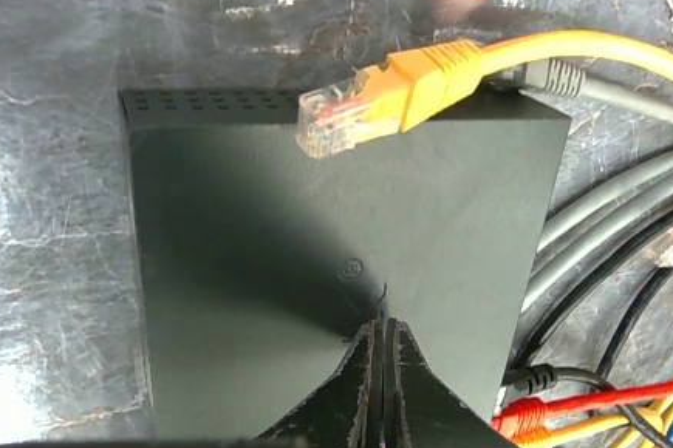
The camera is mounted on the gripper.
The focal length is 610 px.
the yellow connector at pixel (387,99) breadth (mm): 14
